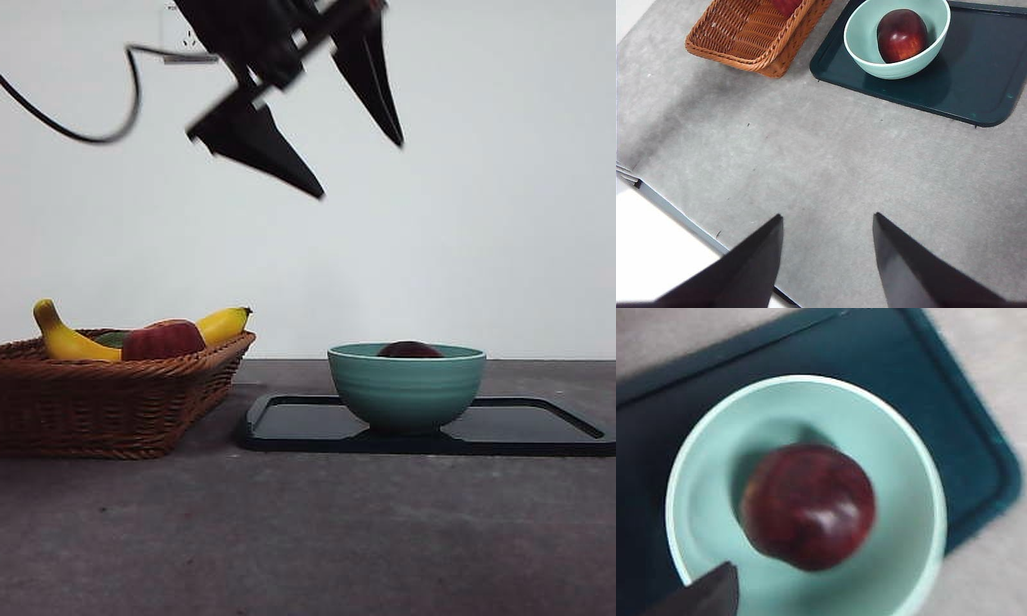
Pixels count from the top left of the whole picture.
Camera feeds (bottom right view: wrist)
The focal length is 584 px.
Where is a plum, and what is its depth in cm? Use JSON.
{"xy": [809, 507], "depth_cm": 25.9}
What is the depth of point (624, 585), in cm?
26.6
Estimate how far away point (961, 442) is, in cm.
36.0
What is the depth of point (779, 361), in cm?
33.2
